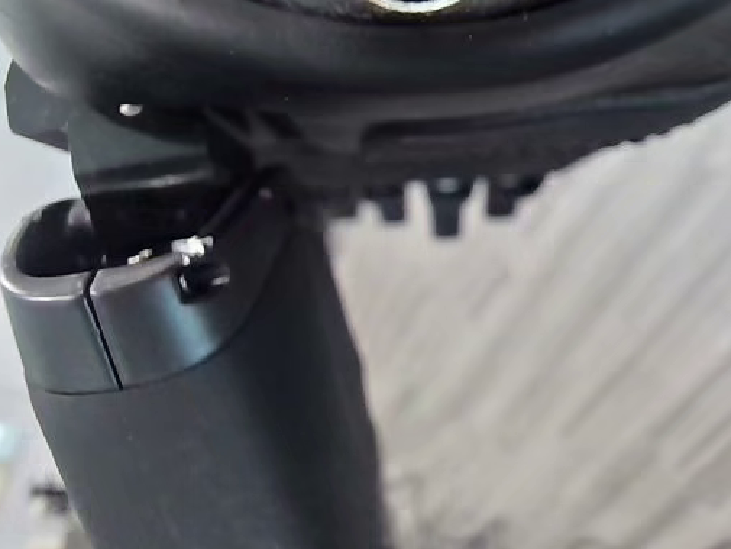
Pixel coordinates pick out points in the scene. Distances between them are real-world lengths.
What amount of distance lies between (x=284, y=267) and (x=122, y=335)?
0.074ft

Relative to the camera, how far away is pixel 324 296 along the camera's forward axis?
74 mm

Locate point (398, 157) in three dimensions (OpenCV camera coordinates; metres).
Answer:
(0.005, -0.017, 0.063)

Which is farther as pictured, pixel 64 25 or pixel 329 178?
pixel 329 178

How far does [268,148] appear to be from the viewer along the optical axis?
0.060m

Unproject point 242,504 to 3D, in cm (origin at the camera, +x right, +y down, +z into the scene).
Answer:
(-1.9, 3.5, 6.8)

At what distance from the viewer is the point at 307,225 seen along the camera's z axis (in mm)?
72

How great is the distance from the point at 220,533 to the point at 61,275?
0.045 metres

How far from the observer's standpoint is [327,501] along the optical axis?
74mm

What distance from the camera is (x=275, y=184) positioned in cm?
6.6

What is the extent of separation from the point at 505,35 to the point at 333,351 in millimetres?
53

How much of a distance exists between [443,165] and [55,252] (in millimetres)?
57

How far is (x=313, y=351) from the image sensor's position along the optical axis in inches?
2.77

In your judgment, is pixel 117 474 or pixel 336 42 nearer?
pixel 336 42

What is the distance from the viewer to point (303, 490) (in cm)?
7.1

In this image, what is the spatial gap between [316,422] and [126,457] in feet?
0.091

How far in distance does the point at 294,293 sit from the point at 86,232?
30mm

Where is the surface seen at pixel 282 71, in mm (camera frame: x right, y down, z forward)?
(-9, -22, 47)

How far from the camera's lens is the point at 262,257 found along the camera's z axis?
62mm

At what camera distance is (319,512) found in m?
0.073
